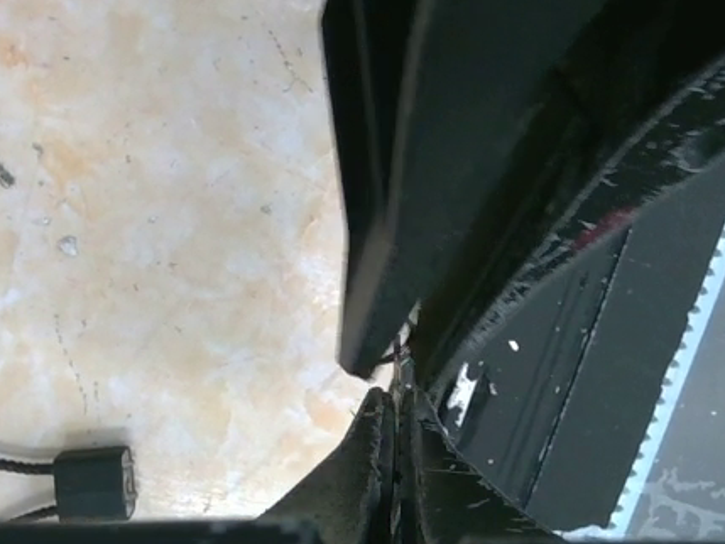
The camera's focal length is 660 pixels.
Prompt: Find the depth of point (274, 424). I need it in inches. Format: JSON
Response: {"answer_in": 12.9}

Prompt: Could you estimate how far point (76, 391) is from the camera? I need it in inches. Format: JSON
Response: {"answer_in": 12.3}

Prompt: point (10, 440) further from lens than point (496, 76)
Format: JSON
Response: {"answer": true}

